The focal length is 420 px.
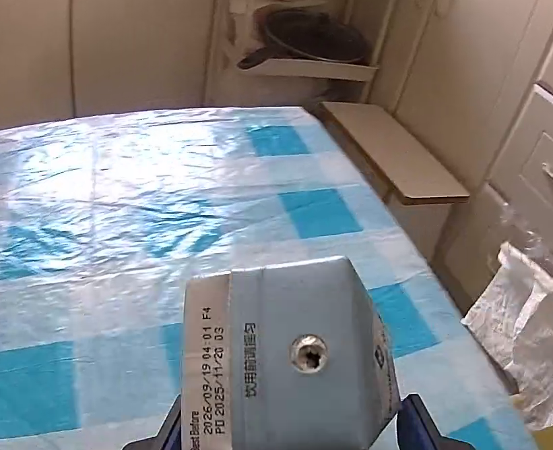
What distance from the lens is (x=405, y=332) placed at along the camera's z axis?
24.7 cm

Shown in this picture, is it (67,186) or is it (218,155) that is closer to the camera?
(67,186)

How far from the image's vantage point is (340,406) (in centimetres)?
7.7

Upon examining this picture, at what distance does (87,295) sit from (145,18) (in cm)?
91.1

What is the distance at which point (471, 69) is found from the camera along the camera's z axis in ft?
2.35

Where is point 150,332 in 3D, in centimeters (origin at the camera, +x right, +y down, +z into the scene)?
(-7.2, 5.8, 22.1)

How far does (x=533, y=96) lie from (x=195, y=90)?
84.3 cm

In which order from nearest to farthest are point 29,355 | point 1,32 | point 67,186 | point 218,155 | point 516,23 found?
point 29,355
point 67,186
point 218,155
point 516,23
point 1,32

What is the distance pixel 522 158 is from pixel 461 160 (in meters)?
0.16

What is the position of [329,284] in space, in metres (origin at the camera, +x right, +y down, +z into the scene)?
(0.012, 0.013, 0.091)

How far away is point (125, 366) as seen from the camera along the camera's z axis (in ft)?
0.66

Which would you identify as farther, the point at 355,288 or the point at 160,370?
the point at 160,370

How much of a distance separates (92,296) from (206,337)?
0.569 feet

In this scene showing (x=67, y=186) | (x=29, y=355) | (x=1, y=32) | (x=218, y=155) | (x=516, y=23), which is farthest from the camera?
(x=1, y=32)

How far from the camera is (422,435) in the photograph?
8.5 cm

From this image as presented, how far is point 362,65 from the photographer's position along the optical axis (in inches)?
38.54

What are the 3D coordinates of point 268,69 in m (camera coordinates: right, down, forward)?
(-0.020, -0.342, 0.864)

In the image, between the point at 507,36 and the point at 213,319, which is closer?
the point at 213,319

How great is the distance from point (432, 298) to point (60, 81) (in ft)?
3.40

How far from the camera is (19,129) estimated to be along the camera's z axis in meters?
0.37

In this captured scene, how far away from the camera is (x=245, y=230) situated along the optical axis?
0.985 feet

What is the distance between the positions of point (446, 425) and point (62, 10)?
3.556ft

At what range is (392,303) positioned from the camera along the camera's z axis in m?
0.27
